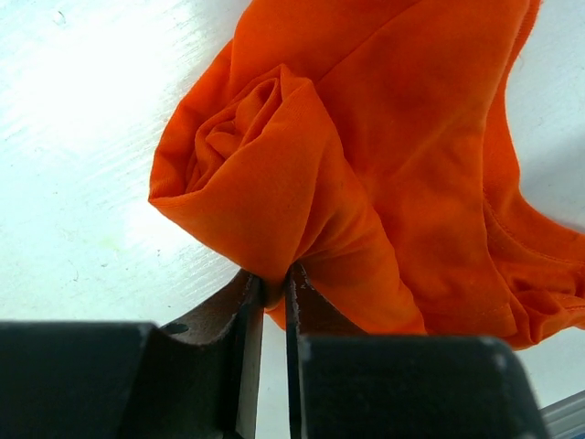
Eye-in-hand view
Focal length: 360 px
Which is at less depth: the point at (561, 309) or the orange t-shirt at pixel (384, 155)?
A: the point at (561, 309) B: the orange t-shirt at pixel (384, 155)
B
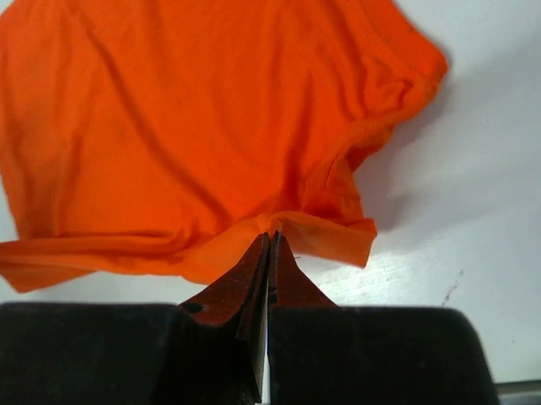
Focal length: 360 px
Which is at less depth: the point at (257, 28) or the shirt at pixel (169, 121)?
A: the shirt at pixel (169, 121) B: the point at (257, 28)
B
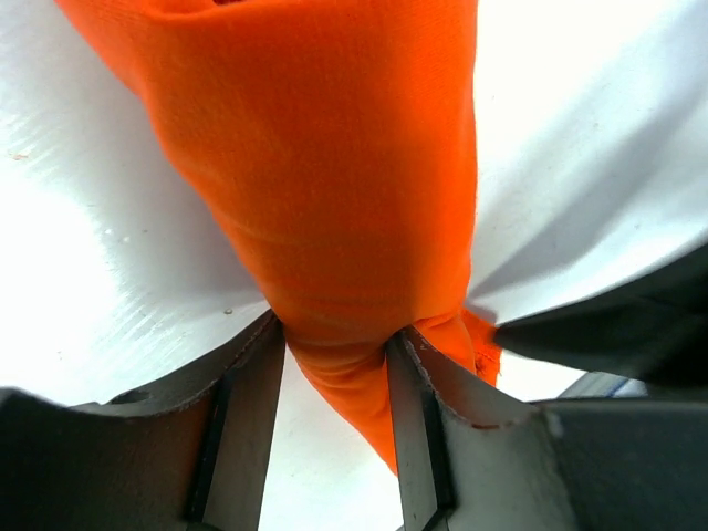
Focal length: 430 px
Which is at less depth: the point at (370, 513) or the orange t-shirt at pixel (333, 166)?
A: the orange t-shirt at pixel (333, 166) B: the point at (370, 513)
A
